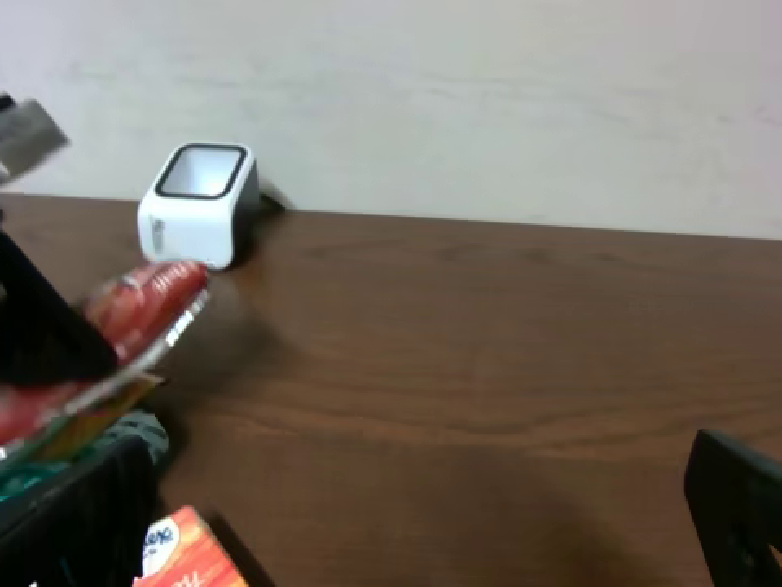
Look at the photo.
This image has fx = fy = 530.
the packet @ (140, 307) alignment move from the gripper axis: 13.3 centimetres left, 4.3 centimetres down
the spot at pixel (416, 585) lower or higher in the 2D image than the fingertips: lower
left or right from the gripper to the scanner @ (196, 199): left
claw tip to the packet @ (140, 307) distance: 21.1 centimetres
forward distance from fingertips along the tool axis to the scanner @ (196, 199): 38.8 centimetres
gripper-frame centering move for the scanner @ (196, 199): 19.4 centimetres left, 5.0 centimetres down
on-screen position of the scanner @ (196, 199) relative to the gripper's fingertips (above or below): above
